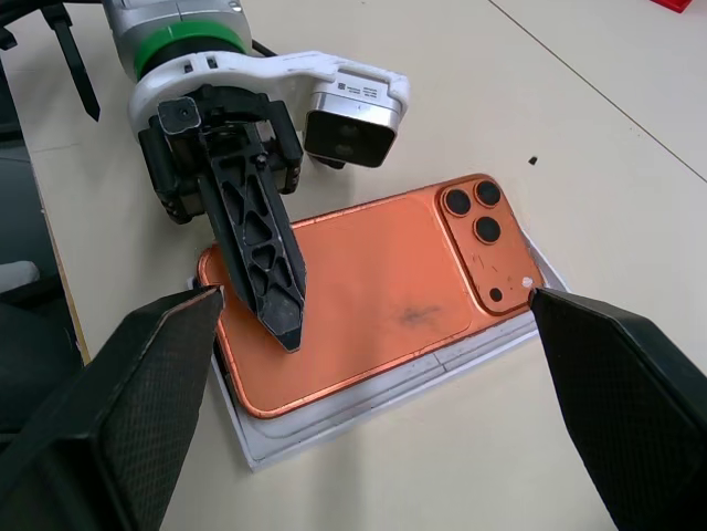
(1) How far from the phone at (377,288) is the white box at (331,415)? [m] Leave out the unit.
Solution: 0.058
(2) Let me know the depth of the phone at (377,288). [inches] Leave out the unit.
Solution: 7.6
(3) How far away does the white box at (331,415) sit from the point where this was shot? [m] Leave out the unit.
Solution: 0.187
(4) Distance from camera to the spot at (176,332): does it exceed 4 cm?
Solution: Yes.
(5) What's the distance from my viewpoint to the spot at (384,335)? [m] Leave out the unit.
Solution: 0.185
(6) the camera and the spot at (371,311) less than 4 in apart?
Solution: No.
